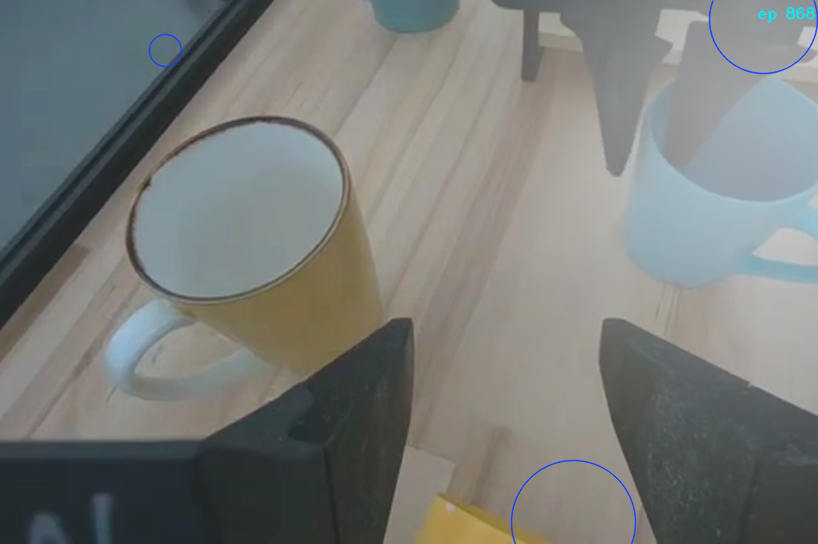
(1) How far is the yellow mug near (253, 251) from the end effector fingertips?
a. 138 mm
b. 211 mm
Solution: a.
